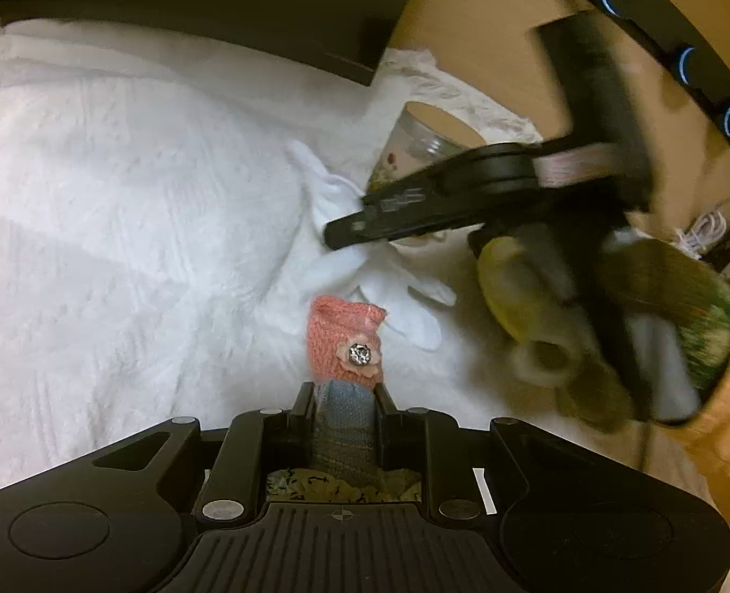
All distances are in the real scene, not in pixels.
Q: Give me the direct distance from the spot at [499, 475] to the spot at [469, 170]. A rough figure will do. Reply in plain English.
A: Estimated: 114 mm.
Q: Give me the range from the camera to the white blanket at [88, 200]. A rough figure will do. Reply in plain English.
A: The white blanket at [88, 200] sits about 204 mm away.
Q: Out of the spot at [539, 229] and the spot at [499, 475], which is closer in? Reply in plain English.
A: It's the spot at [499, 475].
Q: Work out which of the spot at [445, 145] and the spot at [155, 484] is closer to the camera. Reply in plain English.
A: The spot at [155, 484] is closest.
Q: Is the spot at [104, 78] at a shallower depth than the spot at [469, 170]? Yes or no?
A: No
